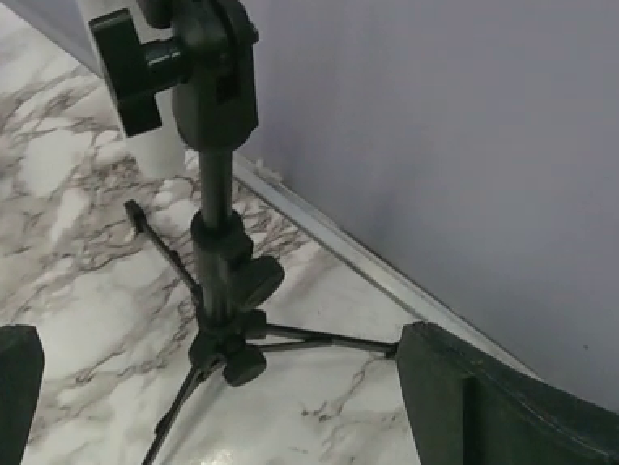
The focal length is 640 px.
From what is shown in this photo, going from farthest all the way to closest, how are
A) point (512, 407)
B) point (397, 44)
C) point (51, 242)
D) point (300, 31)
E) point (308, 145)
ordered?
point (308, 145) > point (51, 242) > point (300, 31) > point (397, 44) > point (512, 407)

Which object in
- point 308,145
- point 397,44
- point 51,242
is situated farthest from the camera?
point 308,145

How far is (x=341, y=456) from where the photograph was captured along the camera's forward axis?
34.3 cm

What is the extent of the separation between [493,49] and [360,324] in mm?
172

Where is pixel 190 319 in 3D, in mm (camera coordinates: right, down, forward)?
(-71, 52, 370)

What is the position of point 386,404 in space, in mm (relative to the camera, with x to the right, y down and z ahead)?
(43, 97, 361)

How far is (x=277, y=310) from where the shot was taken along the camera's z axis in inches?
14.96

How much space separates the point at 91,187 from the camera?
405 mm

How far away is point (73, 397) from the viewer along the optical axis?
0.339 m

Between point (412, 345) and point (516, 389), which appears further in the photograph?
point (412, 345)

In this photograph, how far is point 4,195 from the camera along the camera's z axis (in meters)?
0.395

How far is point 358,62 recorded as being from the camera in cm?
34.1

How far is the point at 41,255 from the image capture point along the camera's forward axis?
378mm

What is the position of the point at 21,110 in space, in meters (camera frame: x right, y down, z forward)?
(-0.201, -0.085, 0.429)

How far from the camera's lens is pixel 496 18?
0.276 metres

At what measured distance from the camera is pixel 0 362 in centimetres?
11.7

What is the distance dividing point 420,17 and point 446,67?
2.7cm

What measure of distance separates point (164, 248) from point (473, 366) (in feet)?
0.974

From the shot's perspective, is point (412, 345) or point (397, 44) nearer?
point (412, 345)

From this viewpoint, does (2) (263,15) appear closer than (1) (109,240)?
Yes

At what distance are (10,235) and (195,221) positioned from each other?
8.44 inches

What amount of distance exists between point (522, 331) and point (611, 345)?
0.158 feet

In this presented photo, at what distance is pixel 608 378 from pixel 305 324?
0.583ft
